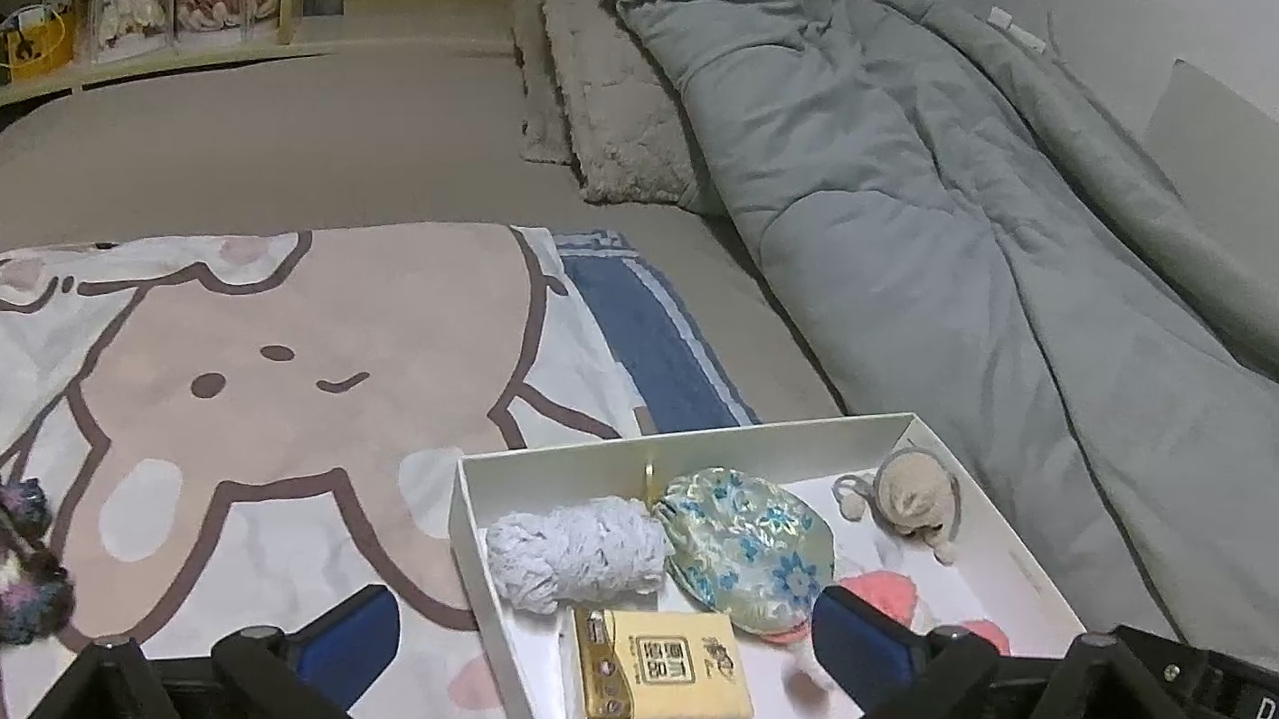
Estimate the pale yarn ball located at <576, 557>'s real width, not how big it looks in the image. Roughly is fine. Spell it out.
four centimetres
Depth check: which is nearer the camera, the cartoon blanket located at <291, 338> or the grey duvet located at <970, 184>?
the cartoon blanket
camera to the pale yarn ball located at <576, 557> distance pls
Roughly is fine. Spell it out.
twenty-eight centimetres
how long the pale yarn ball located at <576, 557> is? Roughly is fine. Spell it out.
eight centimetres
